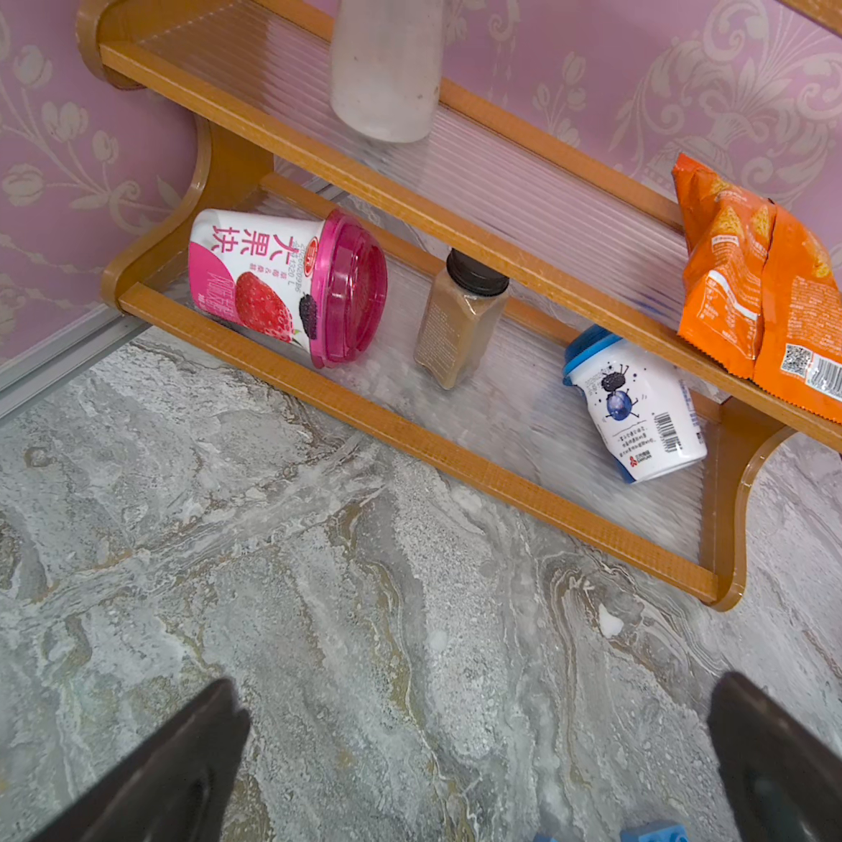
How far would my fingertips travel in a straight line to get to the blue brick at (664, 833)?
A. 6.6 in B. 16.1 in C. 10.3 in D. 25.2 in
Answer: C.
